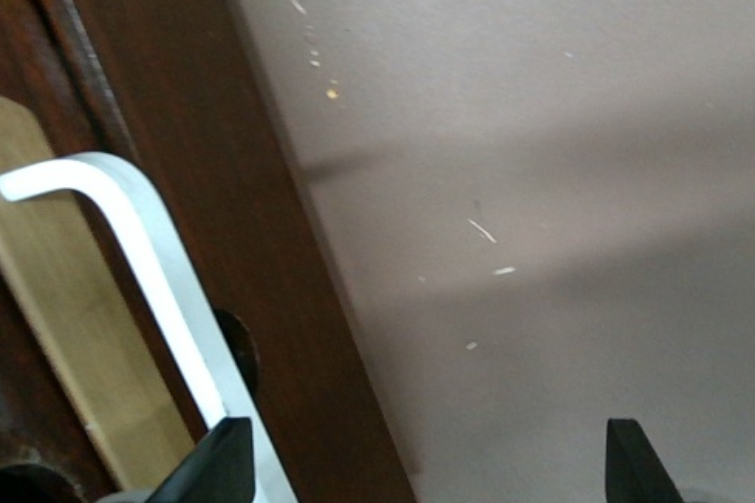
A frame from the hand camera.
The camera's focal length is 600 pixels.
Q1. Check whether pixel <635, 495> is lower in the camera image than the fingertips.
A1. Yes.

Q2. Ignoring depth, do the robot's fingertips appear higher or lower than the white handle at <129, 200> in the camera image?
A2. The robot's fingertips are lower in the camera image.

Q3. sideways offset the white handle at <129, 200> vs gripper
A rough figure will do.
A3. My estimate is 0.08 metres left.

